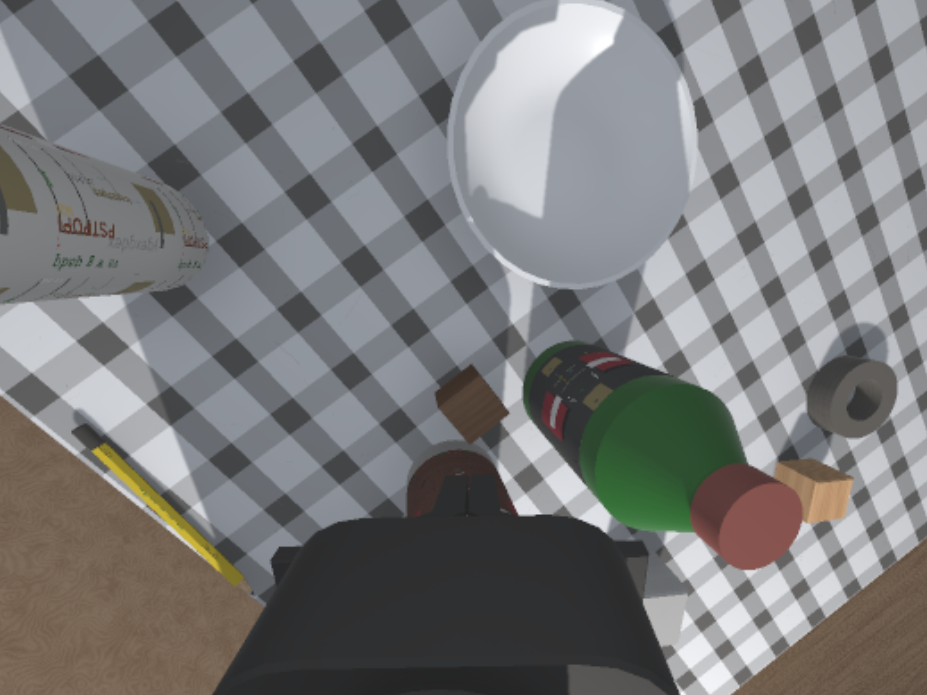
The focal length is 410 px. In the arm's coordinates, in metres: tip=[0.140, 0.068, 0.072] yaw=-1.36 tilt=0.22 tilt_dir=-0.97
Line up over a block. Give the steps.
Block: pixel (470, 404)
Going straight down, the gripper lands at: (450, 419)
Offset right in the picture ~ 0.012 m
Offset up in the picture ~ 0.008 m
Picture right, in the arm's axes = (cos(yaw), sin(yaw)) = (cos(-1.36), sin(-1.36)) = (0.209, -0.978)
Picture up, in the arm's axes = (-sin(yaw), cos(yaw)) = (0.978, 0.209)
Move = offset right * picture right + offset up * picture up = 0.012 * (0.209, -0.978) + 0.008 * (0.978, 0.209) = (0.010, -0.010) m
Target = tip + move = (0.140, 0.068) + (0.010, -0.010) = (0.150, 0.058) m
Distance to move = sqrt(0.010**2 + (-0.010)**2) = 0.014 m
Lined up to begin with (within 0.02 m)? 0.014 < 0.02, so yes
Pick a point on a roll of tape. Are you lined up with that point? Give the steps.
Roll of tape: pixel (863, 402)
Going straight down, the gripper lands at: (450, 419)
Offset right in the picture ~ 0.321 m
Offset up in the picture ~ -0.025 m, ignoring height (the point only appears above the landing spot because of the viewpoint)
Picture right, in the arm's axes = (cos(yaw), sin(yaw)) = (cos(-1.36), sin(-1.36)) = (0.209, -0.978)
Picture up, in the arm's axes = (-sin(yaw), cos(yaw)) = (0.978, 0.209)
Move = offset right * picture right + offset up * picture up = 0.321 * (0.209, -0.978) + (-0.025) * (0.978, 0.209) = (0.043, -0.319) m
Target = tip + move = (0.140, 0.068) + (0.043, -0.319) = (0.183, -0.251) m
Distance to move = sqrt(0.043**2 + (-0.319)**2) = 0.322 m
Lined up (within 0.02 m)? 0.322 >= 0.02, so no
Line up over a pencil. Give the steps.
Pencil: pixel (159, 504)
Going straight down, the gripper lands at: (450, 419)
Offset right in the picture ~ -0.161 m
Offset up in the picture ~ -0.043 m
Picture right, in the arm's axes = (cos(yaw), sin(yaw)) = (cos(-1.36), sin(-1.36)) = (0.209, -0.978)
Picture up, in the arm's axes = (-sin(yaw), cos(yaw)) = (0.978, 0.209)
Move = offset right * picture right + offset up * picture up = -0.161 * (0.209, -0.978) + (-0.043) * (0.978, 0.209) = (-0.076, 0.148) m
Target = tip + move = (0.140, 0.068) + (-0.076, 0.148) = (0.064, 0.216) m
Distance to move = sqrt((-0.076)**2 + 0.148**2) = 0.166 m
Lined up to begin with (within 0.02 m)? 0.166 >= 0.02, so no
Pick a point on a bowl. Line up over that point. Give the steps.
Bowl: pixel (572, 142)
Going straight down, the gripper lands at: (450, 419)
Offset right in the picture ~ 0.078 m
Offset up in the picture ~ 0.150 m
Picture right, in the arm's axes = (cos(yaw), sin(yaw)) = (cos(-1.36), sin(-1.36)) = (0.209, -0.978)
Picture up, in the arm's axes = (-sin(yaw), cos(yaw)) = (0.978, 0.209)
Move = offset right * picture right + offset up * picture up = 0.078 * (0.209, -0.978) + 0.150 * (0.978, 0.209) = (0.163, -0.045) m
Target = tip + move = (0.140, 0.068) + (0.163, -0.045) = (0.303, 0.023) m
Distance to move = sqrt(0.163**2 + (-0.045)**2) = 0.169 m
Lined up to begin with (within 0.02 m)? 0.169 >= 0.02, so no
